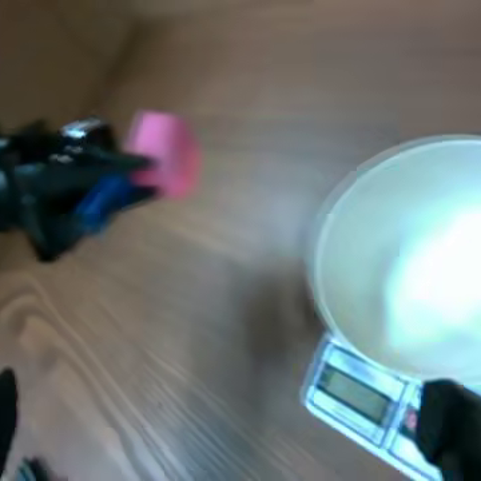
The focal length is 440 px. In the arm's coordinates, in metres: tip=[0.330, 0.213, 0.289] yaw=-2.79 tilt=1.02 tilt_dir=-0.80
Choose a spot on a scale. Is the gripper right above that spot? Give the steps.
Scale: pixel (360, 398)
Where the gripper would land: (449, 439)
Gap right in the picture ≈ -0.057 m
Gap up in the picture ≈ 0.030 m
Picture right, in the arm's axes = (cos(yaw), sin(yaw)) = (cos(-2.79), sin(-2.79)) = (-0.939, -0.344)
Picture up, in the arm's axes = (-sin(yaw), cos(yaw)) = (0.344, -0.939)
Move = gap right * picture right + gap up * picture up = -0.057 * (-0.939, -0.344) + 0.030 * (0.344, -0.939) = (0.064, -0.009) m
Goal = tip + move = (0.330, 0.213) + (0.064, -0.009) = (0.394, 0.204) m
Length of the move = sqrt(0.064^2 + (-0.009)^2) = 0.065 m
Lined up (within 0.02 m)? 0.065 >= 0.02, so no
